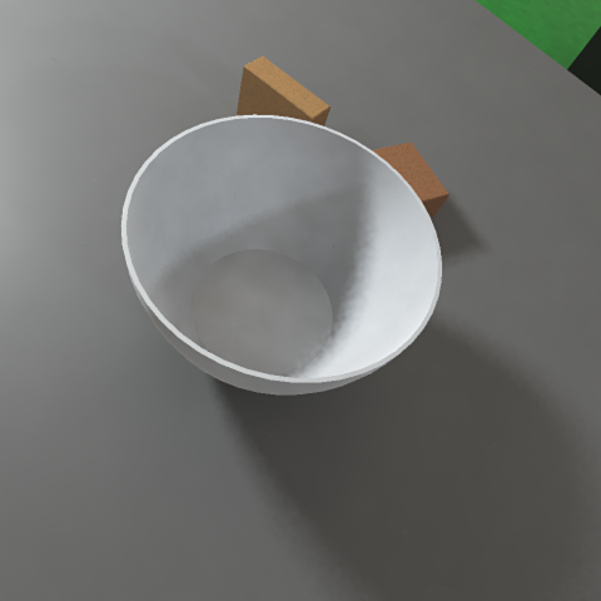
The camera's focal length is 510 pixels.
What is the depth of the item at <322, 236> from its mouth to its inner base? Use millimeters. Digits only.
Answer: 85
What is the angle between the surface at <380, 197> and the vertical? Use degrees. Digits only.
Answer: 11
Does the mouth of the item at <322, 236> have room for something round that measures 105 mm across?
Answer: Yes.
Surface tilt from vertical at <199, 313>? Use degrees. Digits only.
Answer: 90
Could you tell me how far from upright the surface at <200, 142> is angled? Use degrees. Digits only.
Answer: 6
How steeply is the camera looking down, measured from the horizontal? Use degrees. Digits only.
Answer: 58
